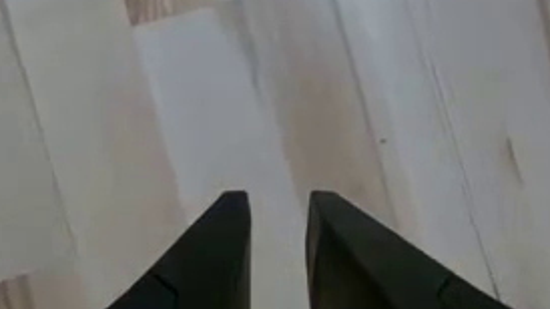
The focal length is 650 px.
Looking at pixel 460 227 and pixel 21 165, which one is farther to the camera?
pixel 460 227

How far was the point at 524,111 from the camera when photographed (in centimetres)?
26.4

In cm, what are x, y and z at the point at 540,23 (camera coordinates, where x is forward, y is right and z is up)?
(26.3, 10.4, 5.2)

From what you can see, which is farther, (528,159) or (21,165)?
(528,159)

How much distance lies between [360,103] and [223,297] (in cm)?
19.2

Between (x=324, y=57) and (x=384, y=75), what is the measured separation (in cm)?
2.5

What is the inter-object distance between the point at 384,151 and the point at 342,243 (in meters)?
0.176

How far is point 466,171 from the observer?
0.263 m

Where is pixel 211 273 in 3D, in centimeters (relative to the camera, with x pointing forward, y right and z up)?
(7.6, -0.7, -1.4)

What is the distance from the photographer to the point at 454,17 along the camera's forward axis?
0.258m

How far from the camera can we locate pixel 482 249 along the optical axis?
0.266 metres

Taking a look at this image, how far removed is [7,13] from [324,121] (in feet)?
0.418

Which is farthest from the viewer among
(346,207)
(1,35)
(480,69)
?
(480,69)

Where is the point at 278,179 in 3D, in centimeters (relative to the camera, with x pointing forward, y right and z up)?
(25.3, 0.1, -0.9)

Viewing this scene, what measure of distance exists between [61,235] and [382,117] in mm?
131

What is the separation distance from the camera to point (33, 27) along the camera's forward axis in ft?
0.777

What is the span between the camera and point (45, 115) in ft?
0.787

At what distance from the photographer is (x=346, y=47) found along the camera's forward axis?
253 mm

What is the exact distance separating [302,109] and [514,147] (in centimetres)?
8.6

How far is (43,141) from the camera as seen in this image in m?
0.240

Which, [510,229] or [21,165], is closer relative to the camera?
[21,165]

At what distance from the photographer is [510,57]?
0.859 ft

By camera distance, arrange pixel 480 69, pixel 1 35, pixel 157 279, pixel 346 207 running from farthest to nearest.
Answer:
pixel 480 69 > pixel 1 35 > pixel 346 207 > pixel 157 279
